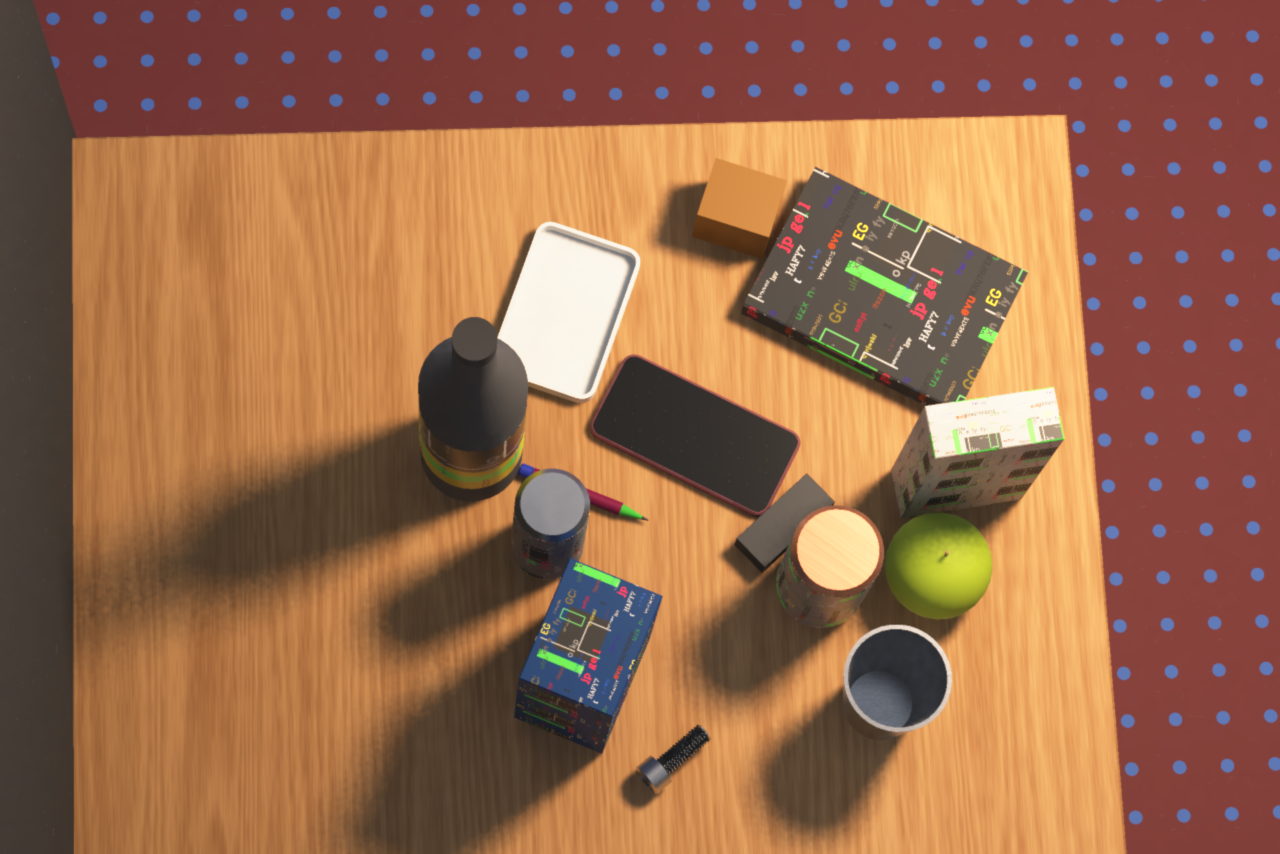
Give me the depth of the phone at pixel (695, 435). Roughly is fine.
=> ~2.5 m
Distance between the can at pixel (829, 566) and the spot at pixel (186, 528) please
Roughly is fine.
=> ~0.5 m
How far does the camera sit from the can at pixel (829, 566)? Roughly is fine.
=> ~2.3 m
Along the optical axis, what's the offset from the spot at pixel (797, 224) to the spot at pixel (772, 114)? Roughly is fine.
=> ~0.8 m
Which is nearer in depth, the box at pixel (976, 452) or the spot at pixel (1236, 134)?
=> the box at pixel (976, 452)
Let me know the depth of the bottle at pixel (472, 412). Roughly is fine.
=> ~2.3 m
